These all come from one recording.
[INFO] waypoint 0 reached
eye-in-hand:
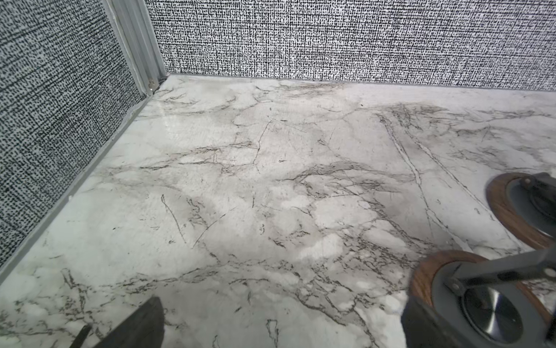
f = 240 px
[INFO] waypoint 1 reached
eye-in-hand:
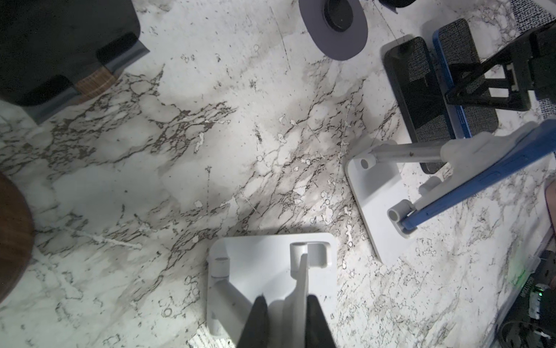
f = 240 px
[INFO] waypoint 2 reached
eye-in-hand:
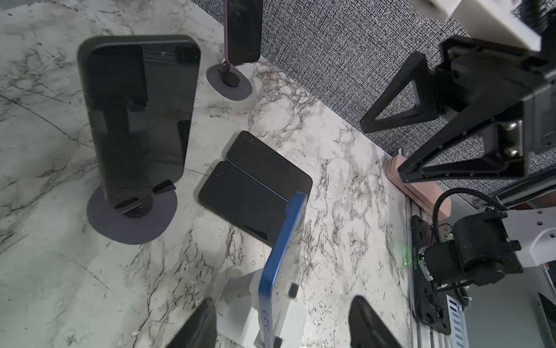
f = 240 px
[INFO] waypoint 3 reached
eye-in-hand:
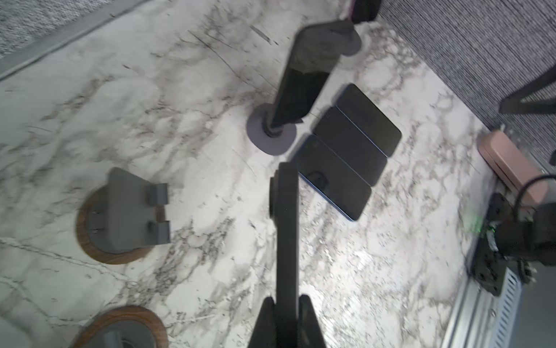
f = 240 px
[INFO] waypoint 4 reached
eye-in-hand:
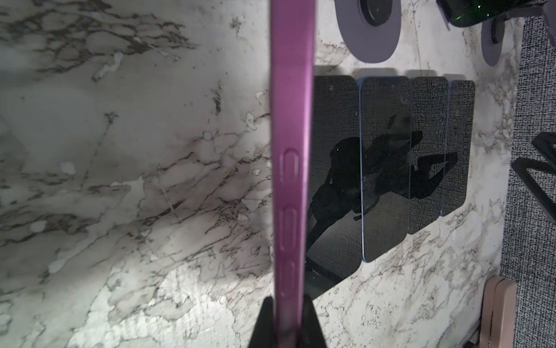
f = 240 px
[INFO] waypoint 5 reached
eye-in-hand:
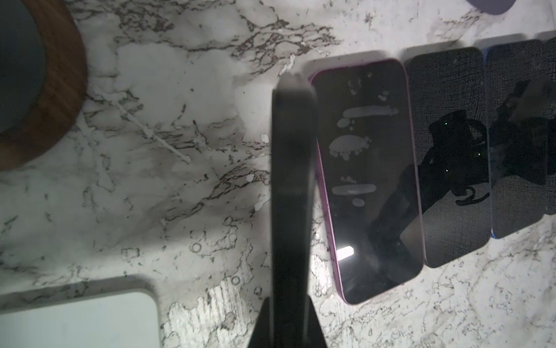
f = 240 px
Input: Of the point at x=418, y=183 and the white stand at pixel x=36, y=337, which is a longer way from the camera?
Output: the point at x=418, y=183
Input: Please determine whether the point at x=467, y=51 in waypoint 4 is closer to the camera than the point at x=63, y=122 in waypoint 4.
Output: no
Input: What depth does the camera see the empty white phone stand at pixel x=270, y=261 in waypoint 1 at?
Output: 201 millimeters
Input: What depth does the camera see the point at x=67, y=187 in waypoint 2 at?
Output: 257 millimeters
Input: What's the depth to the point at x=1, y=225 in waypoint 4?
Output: 93 millimeters
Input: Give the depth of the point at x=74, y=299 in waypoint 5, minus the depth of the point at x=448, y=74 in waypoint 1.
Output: -185 millimeters
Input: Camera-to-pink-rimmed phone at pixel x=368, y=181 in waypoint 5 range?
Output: 160 millimeters
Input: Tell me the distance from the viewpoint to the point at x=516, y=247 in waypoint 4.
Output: 506 millimeters
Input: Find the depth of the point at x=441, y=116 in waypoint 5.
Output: 173 millimeters
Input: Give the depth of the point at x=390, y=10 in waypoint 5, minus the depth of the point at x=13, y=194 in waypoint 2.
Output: -71 millimeters
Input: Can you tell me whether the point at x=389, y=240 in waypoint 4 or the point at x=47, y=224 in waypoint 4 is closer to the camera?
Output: the point at x=47, y=224 in waypoint 4
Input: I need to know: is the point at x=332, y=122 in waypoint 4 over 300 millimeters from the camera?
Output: no
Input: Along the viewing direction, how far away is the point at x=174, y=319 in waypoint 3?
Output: 295 millimeters
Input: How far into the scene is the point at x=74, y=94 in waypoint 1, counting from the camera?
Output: 131 millimeters
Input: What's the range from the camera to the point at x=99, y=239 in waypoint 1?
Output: 156 millimeters
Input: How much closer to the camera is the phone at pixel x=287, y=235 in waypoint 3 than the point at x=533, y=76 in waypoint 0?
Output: 325 millimeters
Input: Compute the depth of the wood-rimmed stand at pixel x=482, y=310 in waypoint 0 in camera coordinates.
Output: 161 millimeters
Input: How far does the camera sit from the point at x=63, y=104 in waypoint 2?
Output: 295 millimeters
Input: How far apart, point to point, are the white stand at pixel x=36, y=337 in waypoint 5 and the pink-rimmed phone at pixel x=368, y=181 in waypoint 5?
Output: 190 millimeters
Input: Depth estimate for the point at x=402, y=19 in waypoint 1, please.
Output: 293 millimeters
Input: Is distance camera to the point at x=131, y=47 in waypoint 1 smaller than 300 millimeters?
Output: yes
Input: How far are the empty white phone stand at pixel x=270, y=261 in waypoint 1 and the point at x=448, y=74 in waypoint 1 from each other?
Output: 310 millimeters
